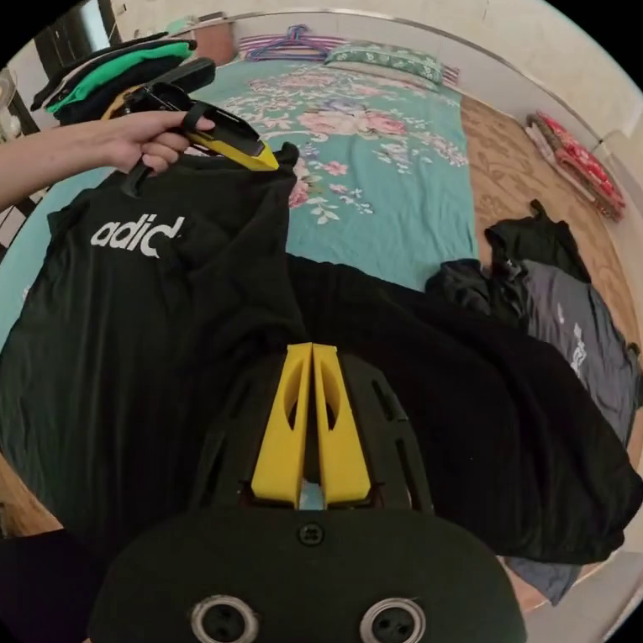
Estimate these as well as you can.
The camera sees the spot at column 160, row 293 at a depth of 256 millimeters.
Between the spot at column 376, row 341 and the spot at column 337, row 188, the one that lies farther from the camera is the spot at column 337, row 188.
The vector from the spot at column 115, row 314 to the spot at column 342, row 169 has a length of 428 millimeters.
Between the spot at column 115, row 314 and the spot at column 149, row 454, the nearer to the camera turns out to be the spot at column 149, row 454.
When the spot at column 342, row 169 and the spot at column 150, row 260 are compared by camera distance, the farther is the spot at column 342, row 169.
